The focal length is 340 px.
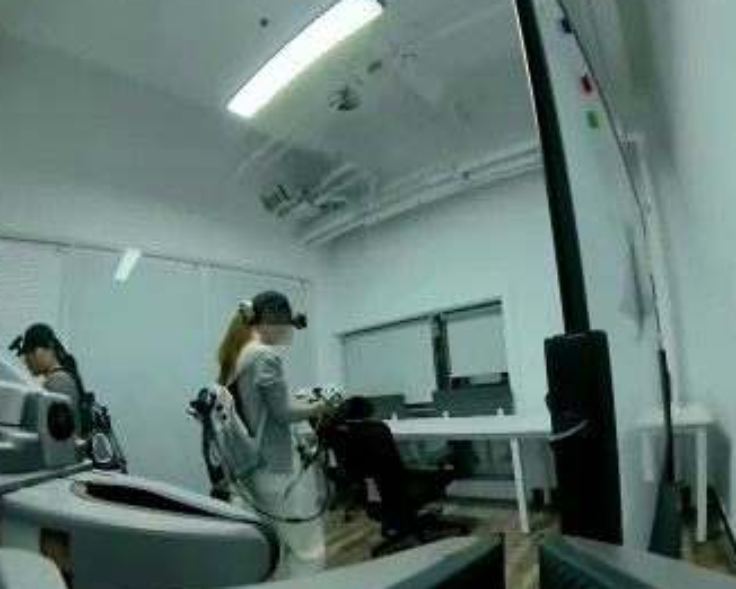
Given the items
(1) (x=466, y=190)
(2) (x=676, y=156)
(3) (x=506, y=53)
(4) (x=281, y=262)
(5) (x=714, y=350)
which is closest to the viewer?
(5) (x=714, y=350)

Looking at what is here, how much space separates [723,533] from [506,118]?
375.6cm

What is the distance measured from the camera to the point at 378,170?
12.642ft

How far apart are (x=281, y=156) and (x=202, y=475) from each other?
3138mm

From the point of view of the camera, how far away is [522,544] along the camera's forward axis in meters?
1.63

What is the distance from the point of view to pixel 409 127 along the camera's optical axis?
131.92 inches

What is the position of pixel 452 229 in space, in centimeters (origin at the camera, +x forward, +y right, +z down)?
(331.2, 78.6, -65.4)

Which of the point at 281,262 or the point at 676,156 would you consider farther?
the point at 281,262

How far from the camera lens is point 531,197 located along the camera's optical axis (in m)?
2.80

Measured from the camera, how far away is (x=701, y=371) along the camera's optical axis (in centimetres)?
153.9

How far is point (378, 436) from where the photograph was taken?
5.612ft

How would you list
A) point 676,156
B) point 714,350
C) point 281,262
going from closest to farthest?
point 714,350, point 676,156, point 281,262

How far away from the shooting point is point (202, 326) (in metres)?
3.34

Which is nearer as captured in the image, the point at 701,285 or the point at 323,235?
the point at 701,285

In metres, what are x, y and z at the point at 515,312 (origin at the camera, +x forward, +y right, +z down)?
(2.701, 1.220, 0.127)

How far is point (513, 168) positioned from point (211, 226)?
9.532 ft

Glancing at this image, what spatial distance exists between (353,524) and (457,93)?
376.7 cm

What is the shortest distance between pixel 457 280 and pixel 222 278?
2291mm

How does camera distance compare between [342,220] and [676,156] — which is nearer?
[676,156]

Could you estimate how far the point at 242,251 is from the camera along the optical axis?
379.9cm

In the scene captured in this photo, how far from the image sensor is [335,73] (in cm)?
249.9

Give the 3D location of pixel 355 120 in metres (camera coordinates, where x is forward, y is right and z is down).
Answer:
(3.372, -0.196, -1.664)

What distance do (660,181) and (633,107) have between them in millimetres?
843
